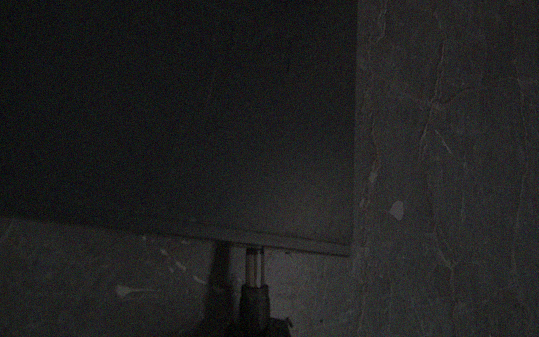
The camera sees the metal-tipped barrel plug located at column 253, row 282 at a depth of 9 cm.
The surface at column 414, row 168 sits 15 cm from the camera.
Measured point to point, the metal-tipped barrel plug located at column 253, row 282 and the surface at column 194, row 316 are 2 cm apart.
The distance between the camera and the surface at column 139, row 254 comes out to 9 cm.
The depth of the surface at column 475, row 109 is 17 cm.
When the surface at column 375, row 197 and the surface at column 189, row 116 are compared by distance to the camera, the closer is the surface at column 189, row 116.
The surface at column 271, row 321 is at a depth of 9 cm.
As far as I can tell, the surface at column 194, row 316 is 10 cm from the camera.
